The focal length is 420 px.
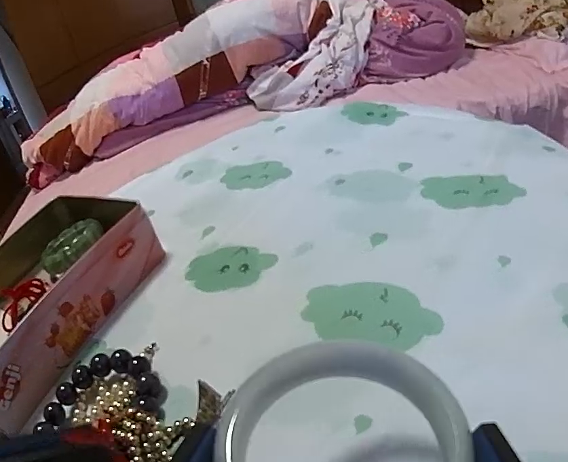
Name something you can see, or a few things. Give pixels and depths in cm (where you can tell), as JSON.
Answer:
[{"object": "sheet", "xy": [489, 280], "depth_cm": 18.4}, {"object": "green bracelet", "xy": [72, 246]}]

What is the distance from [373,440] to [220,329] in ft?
0.349

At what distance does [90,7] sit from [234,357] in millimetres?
3225

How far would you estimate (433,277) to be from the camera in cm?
19.9

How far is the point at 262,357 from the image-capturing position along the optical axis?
0.192m

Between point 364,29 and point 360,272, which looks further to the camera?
point 364,29

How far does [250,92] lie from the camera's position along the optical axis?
1.075 metres

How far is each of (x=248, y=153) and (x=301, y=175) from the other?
8.7 centimetres

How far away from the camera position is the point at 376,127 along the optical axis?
36.0cm

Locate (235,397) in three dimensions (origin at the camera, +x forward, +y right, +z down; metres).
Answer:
(0.108, -0.014, 0.045)

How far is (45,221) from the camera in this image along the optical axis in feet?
1.154

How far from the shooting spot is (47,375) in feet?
0.724

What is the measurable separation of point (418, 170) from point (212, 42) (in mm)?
925

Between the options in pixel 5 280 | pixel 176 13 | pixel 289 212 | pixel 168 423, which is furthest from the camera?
pixel 176 13

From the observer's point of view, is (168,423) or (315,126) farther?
(315,126)

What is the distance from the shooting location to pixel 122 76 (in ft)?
3.750

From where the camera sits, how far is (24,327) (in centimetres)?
20.8

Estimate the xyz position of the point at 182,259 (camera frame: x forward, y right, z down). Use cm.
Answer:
(28.9, -7.2, 1.8)
